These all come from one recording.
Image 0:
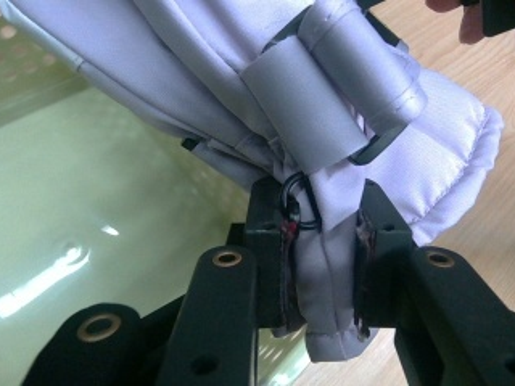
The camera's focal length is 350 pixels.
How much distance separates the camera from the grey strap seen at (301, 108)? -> Approx. 0.077 m
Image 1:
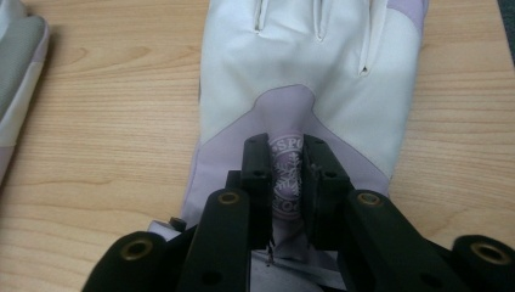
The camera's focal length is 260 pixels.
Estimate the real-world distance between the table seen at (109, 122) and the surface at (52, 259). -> Approx. 0.085 m
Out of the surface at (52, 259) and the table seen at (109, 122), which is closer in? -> The surface at (52, 259)
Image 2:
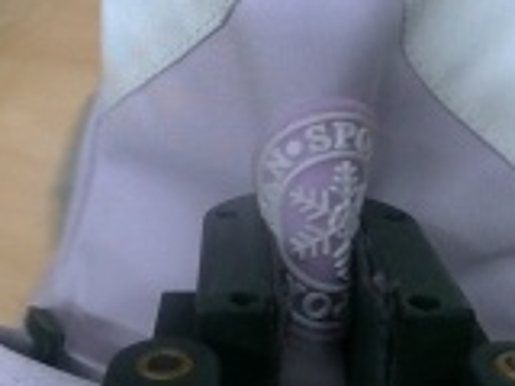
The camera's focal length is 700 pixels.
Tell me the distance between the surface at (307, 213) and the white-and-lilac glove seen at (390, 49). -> Approx. 0.023 m
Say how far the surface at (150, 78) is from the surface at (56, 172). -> Approx. 0.259 m
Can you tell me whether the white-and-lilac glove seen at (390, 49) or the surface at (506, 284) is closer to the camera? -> The white-and-lilac glove seen at (390, 49)
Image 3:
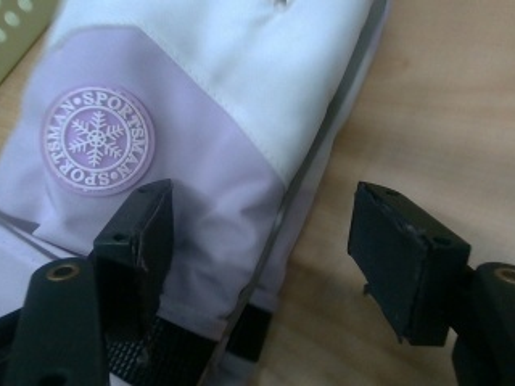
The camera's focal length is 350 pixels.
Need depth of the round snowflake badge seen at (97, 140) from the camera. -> Approx. 0.092 m
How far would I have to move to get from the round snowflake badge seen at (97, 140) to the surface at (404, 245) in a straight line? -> Approx. 0.080 m
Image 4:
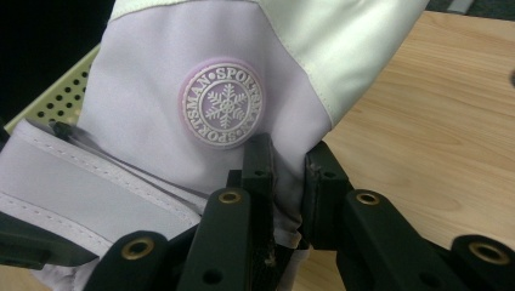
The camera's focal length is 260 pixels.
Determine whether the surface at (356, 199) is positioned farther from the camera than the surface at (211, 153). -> No
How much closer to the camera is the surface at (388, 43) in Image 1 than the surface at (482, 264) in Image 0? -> 0.185 m
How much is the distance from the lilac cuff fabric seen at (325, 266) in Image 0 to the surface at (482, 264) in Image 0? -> Approx. 0.280 m
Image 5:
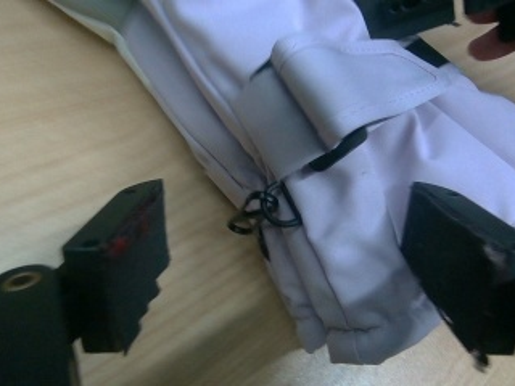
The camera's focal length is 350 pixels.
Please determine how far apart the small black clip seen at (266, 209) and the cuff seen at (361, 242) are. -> Approx. 0.026 m
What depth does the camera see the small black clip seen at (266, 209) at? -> Approx. 0.091 m
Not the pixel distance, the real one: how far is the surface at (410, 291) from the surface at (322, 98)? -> Approx. 0.055 m
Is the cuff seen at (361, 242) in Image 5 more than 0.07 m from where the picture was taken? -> Yes
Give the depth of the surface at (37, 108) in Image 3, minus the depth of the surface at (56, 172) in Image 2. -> -0.251 m
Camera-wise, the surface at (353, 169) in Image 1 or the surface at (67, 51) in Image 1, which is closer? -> The surface at (353, 169) in Image 1
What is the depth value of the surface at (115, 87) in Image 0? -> Approx. 0.098 m
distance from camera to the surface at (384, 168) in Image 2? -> Approx. 0.102 m
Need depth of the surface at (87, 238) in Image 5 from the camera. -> Approx. 0.066 m
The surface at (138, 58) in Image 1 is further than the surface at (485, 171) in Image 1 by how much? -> Approx. 0.055 m
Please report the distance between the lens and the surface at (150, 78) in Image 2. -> Approx. 0.100 m
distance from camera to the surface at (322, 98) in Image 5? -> Approx. 0.077 m
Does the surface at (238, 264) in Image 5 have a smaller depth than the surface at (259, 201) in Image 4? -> No
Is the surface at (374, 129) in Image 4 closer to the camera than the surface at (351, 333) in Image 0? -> No
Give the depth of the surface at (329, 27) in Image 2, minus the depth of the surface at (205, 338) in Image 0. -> 0.030 m
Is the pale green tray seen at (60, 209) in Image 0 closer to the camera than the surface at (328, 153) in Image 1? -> No
